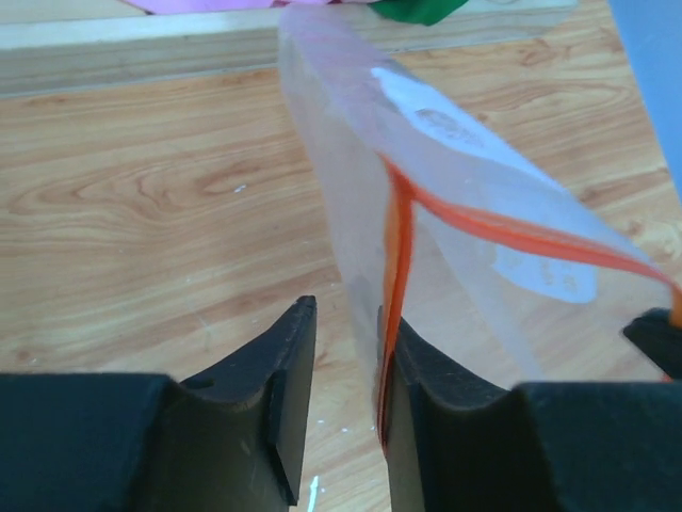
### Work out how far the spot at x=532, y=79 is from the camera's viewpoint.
It's 45.6 centimeters away.

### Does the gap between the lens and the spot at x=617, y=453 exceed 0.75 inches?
Yes.

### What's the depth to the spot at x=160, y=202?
Approximately 30.2 centimeters.

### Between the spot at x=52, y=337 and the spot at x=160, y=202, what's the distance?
I'd say 11.3 centimeters.

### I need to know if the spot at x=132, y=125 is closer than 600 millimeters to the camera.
Yes.

